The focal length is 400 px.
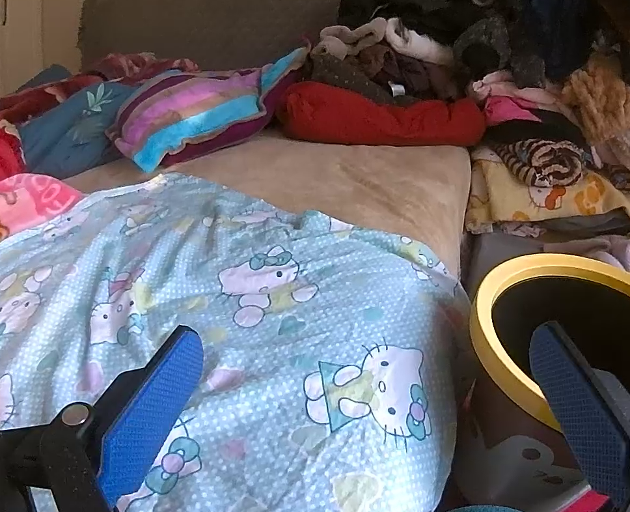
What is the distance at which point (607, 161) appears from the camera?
0.81 m

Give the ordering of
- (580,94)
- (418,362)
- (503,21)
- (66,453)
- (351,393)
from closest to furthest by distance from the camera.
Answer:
1. (66,453)
2. (351,393)
3. (418,362)
4. (580,94)
5. (503,21)

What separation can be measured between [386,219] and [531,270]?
9.23 inches

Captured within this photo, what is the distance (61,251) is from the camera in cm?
48.0

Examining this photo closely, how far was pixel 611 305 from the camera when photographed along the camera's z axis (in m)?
0.40

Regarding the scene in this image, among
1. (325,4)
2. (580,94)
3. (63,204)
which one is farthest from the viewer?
(325,4)

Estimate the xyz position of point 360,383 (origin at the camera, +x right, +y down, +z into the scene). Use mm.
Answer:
(35, 105, 317)

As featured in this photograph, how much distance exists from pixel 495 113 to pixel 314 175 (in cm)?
53.3

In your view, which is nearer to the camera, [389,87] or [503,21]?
[503,21]

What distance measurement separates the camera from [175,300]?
1.360 ft

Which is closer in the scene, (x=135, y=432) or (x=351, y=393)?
(x=135, y=432)

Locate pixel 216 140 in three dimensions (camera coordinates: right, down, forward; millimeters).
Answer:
(-226, -255, 859)

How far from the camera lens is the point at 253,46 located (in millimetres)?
1527

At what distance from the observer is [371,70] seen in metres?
0.95

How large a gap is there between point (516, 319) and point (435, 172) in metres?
0.44

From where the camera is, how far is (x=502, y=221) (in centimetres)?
90.7

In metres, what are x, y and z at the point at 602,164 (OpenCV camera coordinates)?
(0.742, -0.227, 0.824)

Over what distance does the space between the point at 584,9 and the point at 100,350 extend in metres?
1.15

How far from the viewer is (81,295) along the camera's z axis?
404mm

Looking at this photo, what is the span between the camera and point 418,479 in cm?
26.2

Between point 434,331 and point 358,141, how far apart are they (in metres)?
0.64

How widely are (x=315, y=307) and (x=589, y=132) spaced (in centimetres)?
80.8

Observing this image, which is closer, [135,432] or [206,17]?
[135,432]
